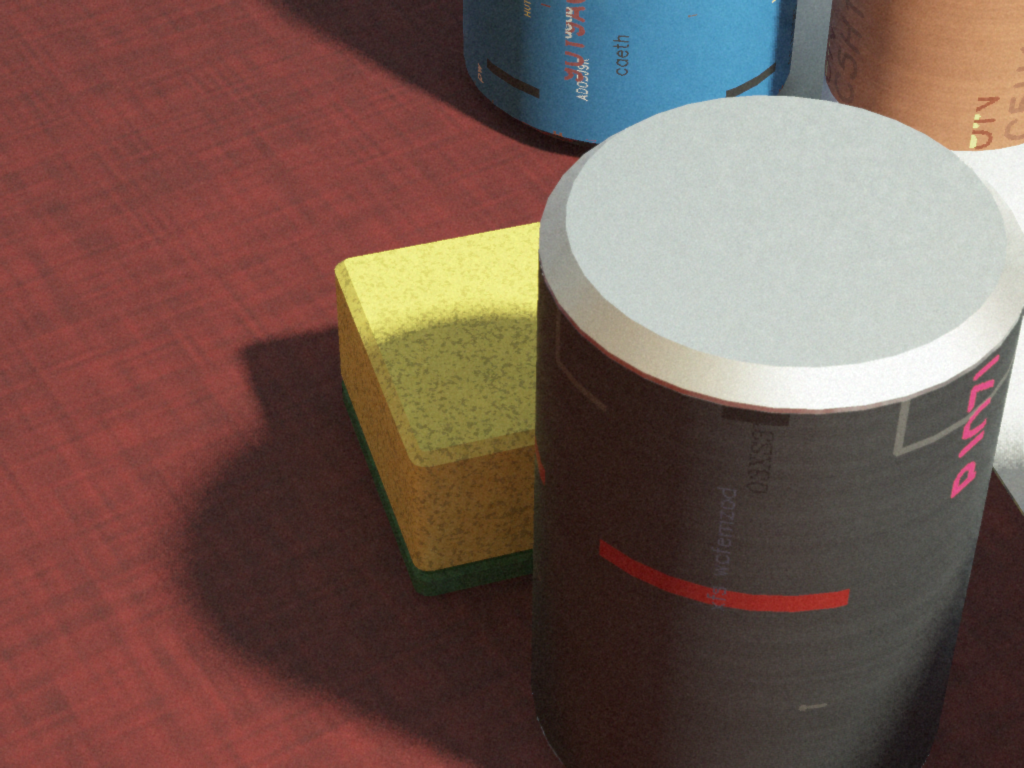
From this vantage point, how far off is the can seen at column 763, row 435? 31.7 cm.
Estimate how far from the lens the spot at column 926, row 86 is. 50.1 cm.
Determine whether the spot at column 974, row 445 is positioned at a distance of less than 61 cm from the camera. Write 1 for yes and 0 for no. 1
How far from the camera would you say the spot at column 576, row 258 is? 33.1 cm.
